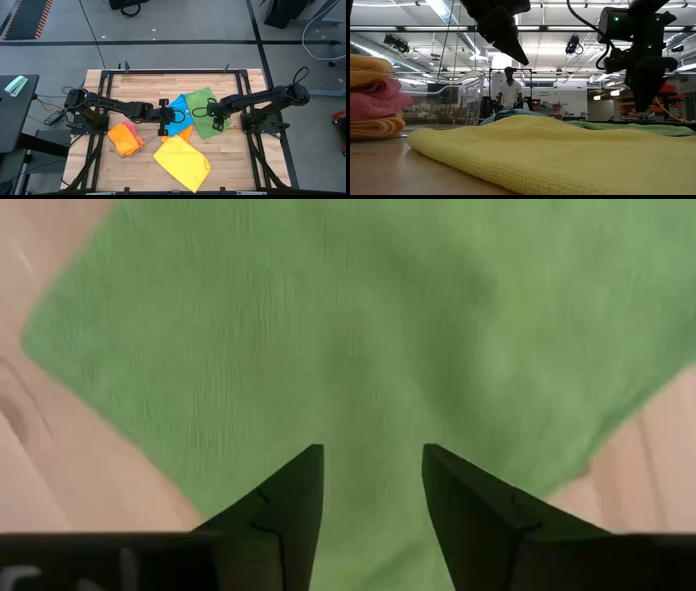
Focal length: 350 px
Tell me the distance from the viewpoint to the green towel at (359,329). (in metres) 0.14
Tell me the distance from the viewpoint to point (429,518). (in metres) 0.15
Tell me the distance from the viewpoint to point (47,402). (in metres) 0.15
